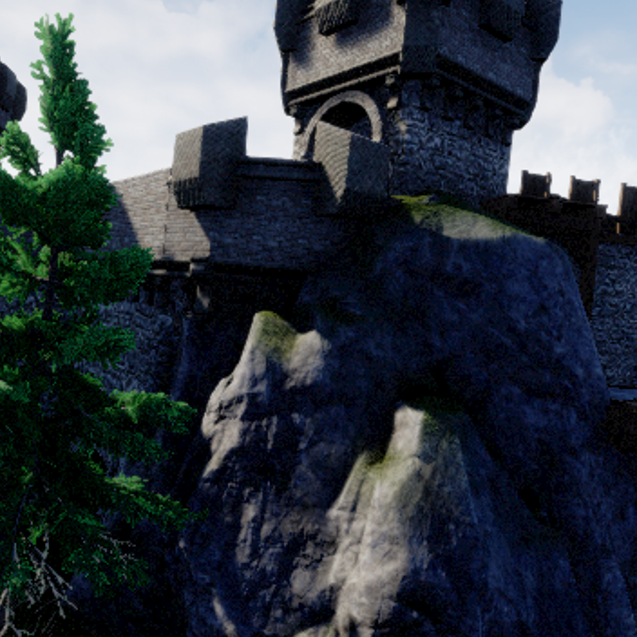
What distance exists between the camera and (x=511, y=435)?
1207cm

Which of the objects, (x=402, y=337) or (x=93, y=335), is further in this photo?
(x=402, y=337)

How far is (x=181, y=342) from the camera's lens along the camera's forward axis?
46.9ft

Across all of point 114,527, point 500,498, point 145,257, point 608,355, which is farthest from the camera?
point 608,355

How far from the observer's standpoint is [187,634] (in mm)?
10820

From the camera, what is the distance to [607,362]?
839 inches

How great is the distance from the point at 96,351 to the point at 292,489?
4.49 meters

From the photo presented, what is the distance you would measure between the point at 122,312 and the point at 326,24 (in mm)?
10806

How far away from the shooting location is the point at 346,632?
9.61 meters

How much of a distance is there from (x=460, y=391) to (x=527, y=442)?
5.36ft

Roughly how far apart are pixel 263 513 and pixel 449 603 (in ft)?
11.5

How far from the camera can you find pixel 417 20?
14879mm

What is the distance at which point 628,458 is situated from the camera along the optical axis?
531 inches

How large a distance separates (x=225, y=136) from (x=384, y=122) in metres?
4.80

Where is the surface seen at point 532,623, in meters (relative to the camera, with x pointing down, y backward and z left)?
(4.94, -9.81, -3.42)

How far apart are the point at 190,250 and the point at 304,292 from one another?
3.34 metres

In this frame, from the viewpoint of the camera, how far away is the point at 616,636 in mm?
11521

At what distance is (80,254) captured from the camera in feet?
34.3

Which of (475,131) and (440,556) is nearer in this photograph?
(440,556)

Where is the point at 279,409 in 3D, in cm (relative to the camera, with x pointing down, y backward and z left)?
(182, -1154, 83)

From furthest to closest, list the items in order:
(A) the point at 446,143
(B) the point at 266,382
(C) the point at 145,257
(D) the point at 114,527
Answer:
1. (A) the point at 446,143
2. (D) the point at 114,527
3. (B) the point at 266,382
4. (C) the point at 145,257

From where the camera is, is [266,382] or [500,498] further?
[266,382]

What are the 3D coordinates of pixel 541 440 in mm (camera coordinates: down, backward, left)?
(2470, -12235, -4465)
